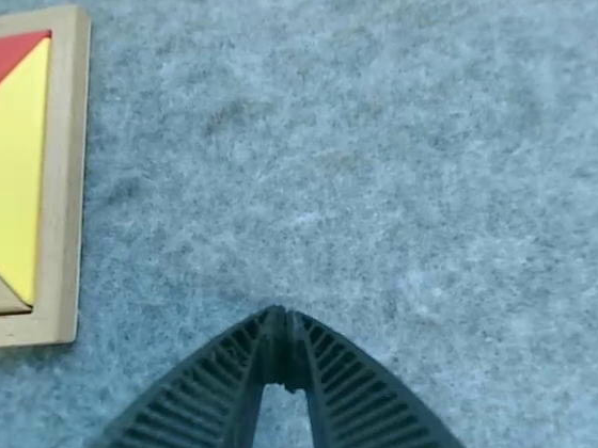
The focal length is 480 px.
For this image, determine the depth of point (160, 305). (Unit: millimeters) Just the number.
153
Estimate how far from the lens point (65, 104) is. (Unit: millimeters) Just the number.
167
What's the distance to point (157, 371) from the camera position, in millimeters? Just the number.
148
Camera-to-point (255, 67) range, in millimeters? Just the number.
167
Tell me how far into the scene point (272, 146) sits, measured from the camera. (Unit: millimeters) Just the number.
159
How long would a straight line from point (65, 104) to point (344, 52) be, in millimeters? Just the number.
96
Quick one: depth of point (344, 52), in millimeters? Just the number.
163
